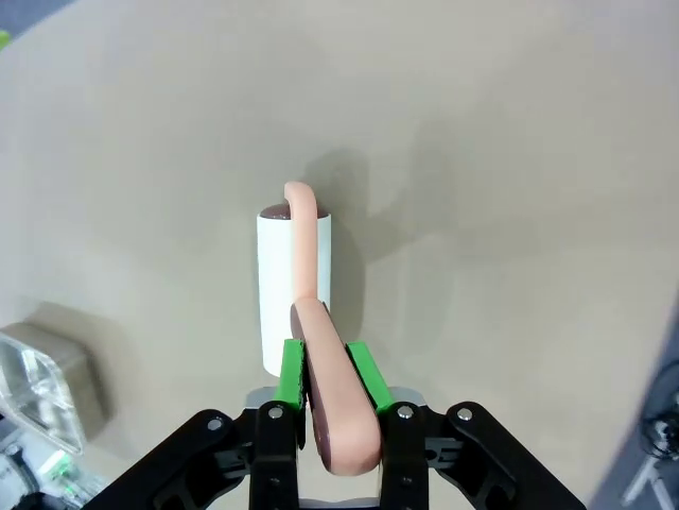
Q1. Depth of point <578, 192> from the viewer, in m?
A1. Approx. 0.207 m

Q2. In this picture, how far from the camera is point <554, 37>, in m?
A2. Approx. 0.183 m

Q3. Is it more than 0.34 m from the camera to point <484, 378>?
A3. No

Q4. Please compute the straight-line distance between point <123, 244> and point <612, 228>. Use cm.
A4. Approx. 37.5 cm

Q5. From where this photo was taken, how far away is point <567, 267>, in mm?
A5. Approx. 221 mm

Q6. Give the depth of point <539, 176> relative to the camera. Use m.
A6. Approx. 0.211 m

